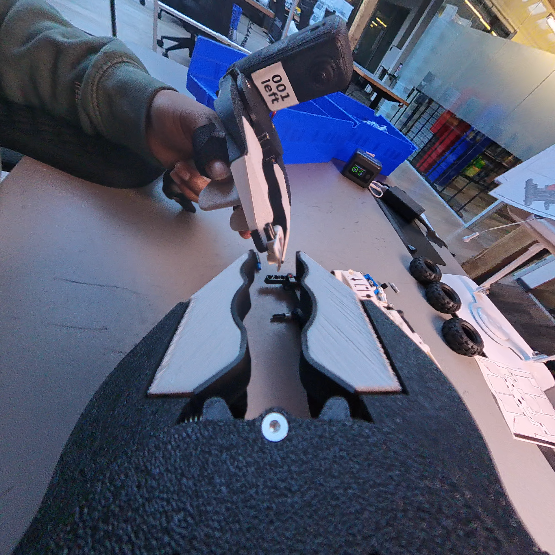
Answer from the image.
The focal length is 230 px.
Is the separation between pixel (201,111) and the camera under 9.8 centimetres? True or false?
false
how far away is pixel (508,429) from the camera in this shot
I'd estimate 28.5 centimetres.
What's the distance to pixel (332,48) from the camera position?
I'd say 17.3 centimetres.
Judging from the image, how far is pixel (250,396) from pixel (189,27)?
That's roughly 361.8 centimetres.
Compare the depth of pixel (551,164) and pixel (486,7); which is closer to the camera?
Pixel (551,164), I think.
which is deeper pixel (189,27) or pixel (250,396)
Pixel (189,27) lies farther out.
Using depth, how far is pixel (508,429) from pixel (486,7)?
Roughly 635.6 centimetres.
